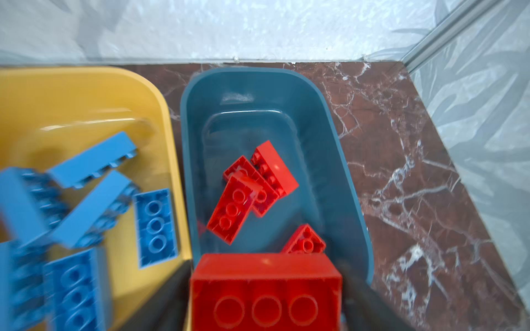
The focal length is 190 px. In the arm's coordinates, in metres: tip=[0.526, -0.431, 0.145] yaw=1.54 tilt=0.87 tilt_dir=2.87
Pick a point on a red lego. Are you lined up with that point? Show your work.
Red lego: pixel (278, 292)
Spot straight below the gripper: (262, 272)
Offset right in the image ≈ 0.000 m
Offset up in the image ≈ -0.004 m
Image right, in the arm's axes = (cos(yaw), sin(yaw)) = (cos(1.54), sin(1.54)) = (0.031, 1.000)
Image up, in the arm's axes = (-sin(yaw), cos(yaw)) = (-1.000, 0.031)
Move = offset right · image right + offset up · image up = 0.000 · (0.031, 1.000) + (-0.004) · (-1.000, 0.031) = (0.004, 0.000) m
Goal = tip + move = (0.526, -0.431) + (0.004, 0.000) = (0.530, -0.431) m
Length of the move = √(0.004² + 0.000²) = 0.004 m
Lined up (within 0.02 m)? 0.004 < 0.02, so yes
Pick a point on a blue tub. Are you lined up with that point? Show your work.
Blue tub: pixel (243, 107)
Spot straight below the gripper: (262, 272)
Offset right in the image ≈ 0.004 m
Offset up in the image ≈ 0.174 m
Image right, in the arm's axes = (cos(yaw), sin(yaw)) = (cos(1.54), sin(1.54)) = (0.031, 1.000)
Image up, in the arm's axes = (-sin(yaw), cos(yaw)) = (-1.000, 0.031)
Move = offset right · image right + offset up · image up = 0.004 · (0.031, 1.000) + 0.174 · (-1.000, 0.031) = (-0.174, 0.009) m
Goal = tip + move = (0.526, -0.431) + (-0.174, 0.009) = (0.352, -0.422) m
Length of the move = √((-0.174)² + 0.009²) = 0.174 m
Lined up (within 0.02 m)? 0.174 ≥ 0.02, so no
